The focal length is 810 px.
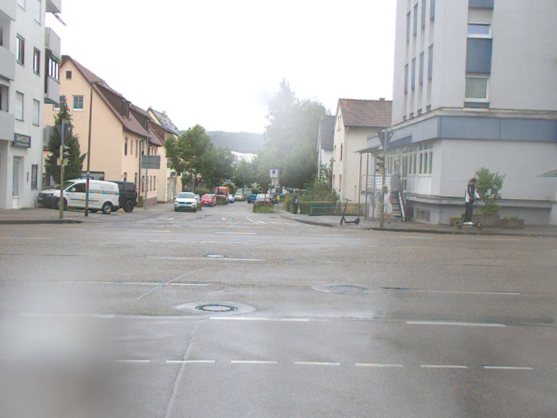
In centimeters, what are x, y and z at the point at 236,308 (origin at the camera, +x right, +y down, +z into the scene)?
(-69, 156, 1340)

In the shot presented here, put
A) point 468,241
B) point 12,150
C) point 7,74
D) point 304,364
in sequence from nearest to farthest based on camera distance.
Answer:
point 304,364 → point 468,241 → point 7,74 → point 12,150

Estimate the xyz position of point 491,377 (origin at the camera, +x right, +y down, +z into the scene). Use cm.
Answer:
(220, 166, 846)

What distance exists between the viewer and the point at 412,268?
1898 cm

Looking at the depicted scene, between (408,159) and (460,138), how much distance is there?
8.76 meters

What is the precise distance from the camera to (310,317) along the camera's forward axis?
12.4 m

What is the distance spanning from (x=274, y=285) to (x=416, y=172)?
94.8 ft

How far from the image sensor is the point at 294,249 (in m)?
22.9

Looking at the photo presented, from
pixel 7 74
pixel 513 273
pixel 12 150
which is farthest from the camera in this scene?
pixel 12 150

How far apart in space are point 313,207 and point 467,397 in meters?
68.1

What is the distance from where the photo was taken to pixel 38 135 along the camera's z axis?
151 feet

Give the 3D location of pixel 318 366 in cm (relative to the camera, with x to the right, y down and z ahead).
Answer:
(42, 161, 871)

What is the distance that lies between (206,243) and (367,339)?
1400 cm

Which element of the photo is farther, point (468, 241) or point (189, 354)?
point (468, 241)

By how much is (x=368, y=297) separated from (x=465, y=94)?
82.3 ft

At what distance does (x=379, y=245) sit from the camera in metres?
24.5

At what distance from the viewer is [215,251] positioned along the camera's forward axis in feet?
72.3

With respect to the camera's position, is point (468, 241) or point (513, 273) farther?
point (468, 241)

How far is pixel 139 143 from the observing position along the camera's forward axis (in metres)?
75.8

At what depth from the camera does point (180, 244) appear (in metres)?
23.5

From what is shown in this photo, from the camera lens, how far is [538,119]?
37490mm

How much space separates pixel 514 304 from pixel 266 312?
4.69 metres

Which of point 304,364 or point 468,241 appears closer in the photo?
point 304,364
